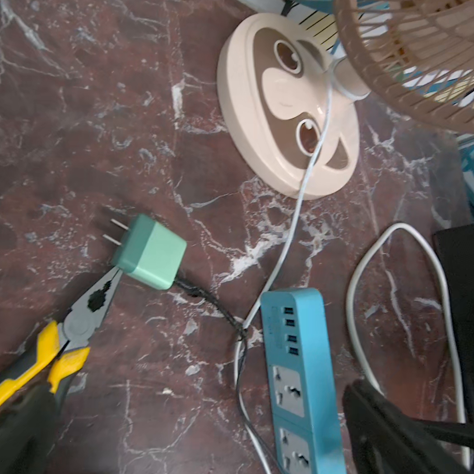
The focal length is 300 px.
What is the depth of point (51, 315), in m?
0.210
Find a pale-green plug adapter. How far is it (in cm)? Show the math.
Position in the image: (150, 253)
Edges: (130, 276), (157, 222)
Apparent size = √((157 - 130)² + (276 - 222)²) = 60 px
True size ≈ 4.3 cm
Depth = focal length × true size / apparent size = 300 × 4.3 / 60 = 21.5 cm
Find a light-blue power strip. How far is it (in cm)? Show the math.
Position in the image: (306, 424)
Edges: (271, 396), (334, 388)
Apparent size = √((334 - 271)² + (396 - 388)²) = 64 px
True size ≈ 5.7 cm
Depth = focal length × true size / apparent size = 300 × 5.7 / 64 = 26.7 cm
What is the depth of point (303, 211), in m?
0.360
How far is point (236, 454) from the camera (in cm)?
25.8
